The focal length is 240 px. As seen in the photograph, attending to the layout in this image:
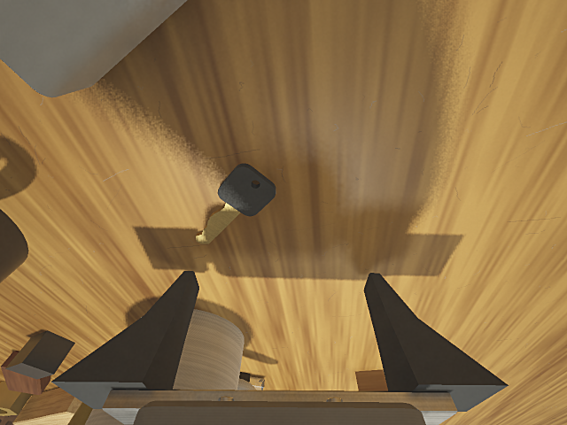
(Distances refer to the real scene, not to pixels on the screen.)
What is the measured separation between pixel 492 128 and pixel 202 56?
0.10 m

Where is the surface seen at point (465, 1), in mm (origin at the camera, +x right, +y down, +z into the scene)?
(51, -59, 68)

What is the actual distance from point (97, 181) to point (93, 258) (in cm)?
5.7

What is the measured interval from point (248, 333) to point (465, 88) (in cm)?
19.1

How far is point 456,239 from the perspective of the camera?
12.2 cm

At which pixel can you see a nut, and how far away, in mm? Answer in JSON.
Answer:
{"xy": [11, 400], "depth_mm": 257}

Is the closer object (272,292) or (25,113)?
(25,113)

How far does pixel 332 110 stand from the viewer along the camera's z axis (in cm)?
8.6

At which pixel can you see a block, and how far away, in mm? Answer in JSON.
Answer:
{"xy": [23, 381], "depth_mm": 218}

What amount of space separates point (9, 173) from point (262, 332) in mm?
169

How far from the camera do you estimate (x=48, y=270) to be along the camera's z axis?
14.4 cm

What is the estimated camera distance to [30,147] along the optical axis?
3.81 inches

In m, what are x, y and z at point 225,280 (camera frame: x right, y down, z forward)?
(-0.035, 0.041, 0.146)

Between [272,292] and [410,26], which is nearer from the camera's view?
[410,26]

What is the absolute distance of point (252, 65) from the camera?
78mm

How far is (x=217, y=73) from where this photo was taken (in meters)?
0.08

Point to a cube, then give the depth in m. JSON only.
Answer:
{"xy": [371, 381], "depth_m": 0.217}

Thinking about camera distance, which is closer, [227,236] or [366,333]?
[227,236]

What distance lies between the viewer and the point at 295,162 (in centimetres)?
9.8

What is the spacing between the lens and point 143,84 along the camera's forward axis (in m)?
0.08

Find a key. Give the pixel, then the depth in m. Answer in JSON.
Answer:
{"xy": [238, 199], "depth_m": 0.106}
